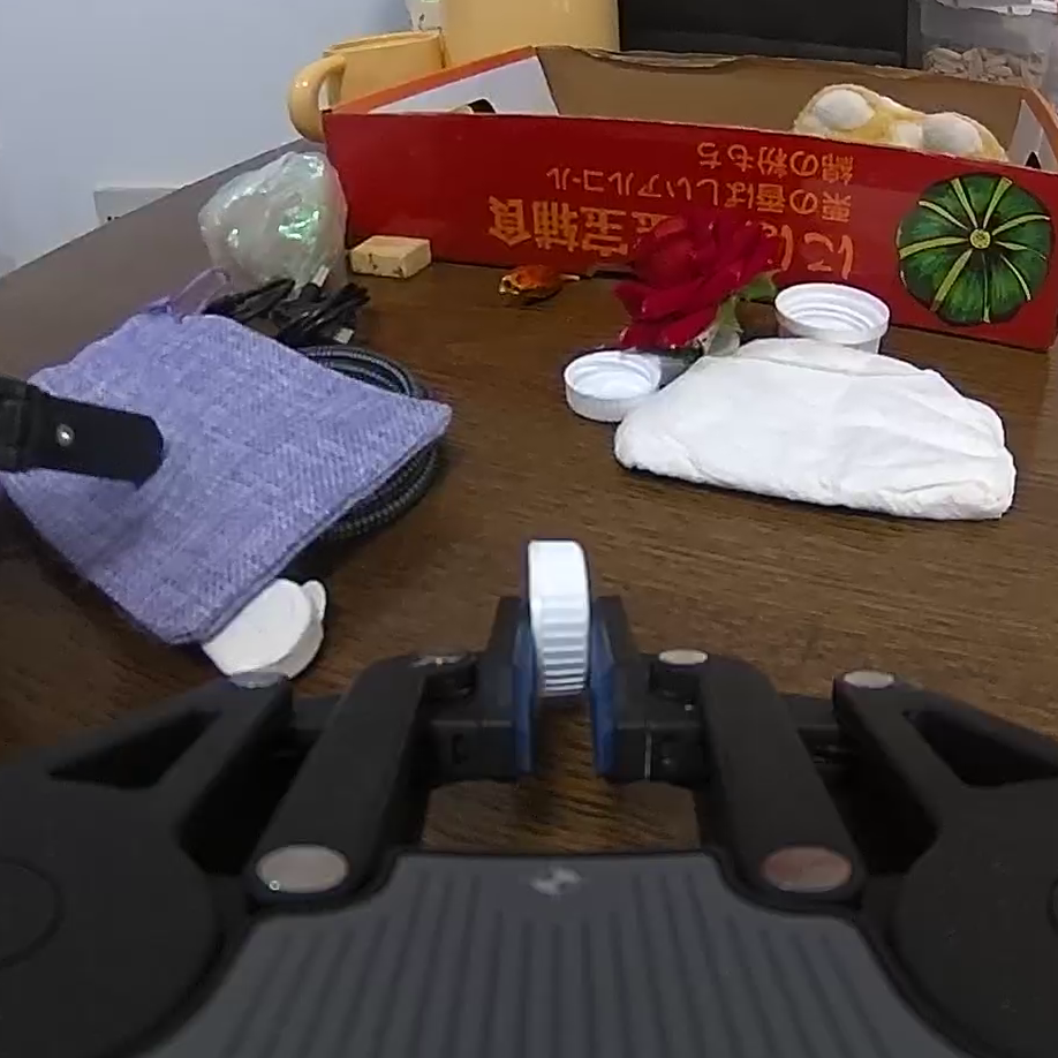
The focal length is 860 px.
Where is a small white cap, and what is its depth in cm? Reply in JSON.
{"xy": [610, 382], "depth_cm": 26.5}
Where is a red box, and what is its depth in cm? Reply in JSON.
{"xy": [520, 158], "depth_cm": 34.0}
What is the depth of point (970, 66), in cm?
56.7
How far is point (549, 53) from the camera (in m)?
0.539
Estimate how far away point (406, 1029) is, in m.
0.040
